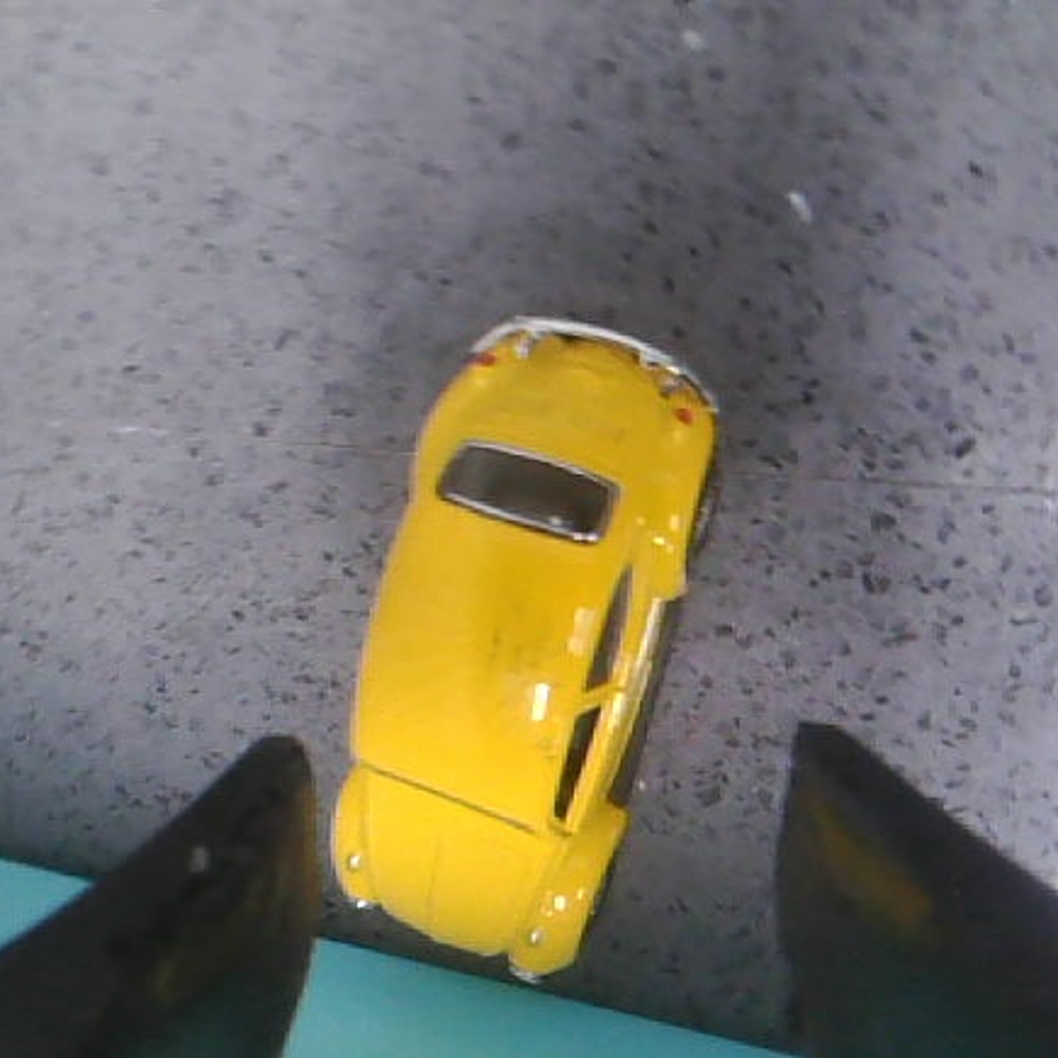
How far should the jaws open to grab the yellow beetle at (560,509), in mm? around 48mm
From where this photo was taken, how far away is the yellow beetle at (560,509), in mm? around 173mm
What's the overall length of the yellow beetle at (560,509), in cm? around 10.2cm
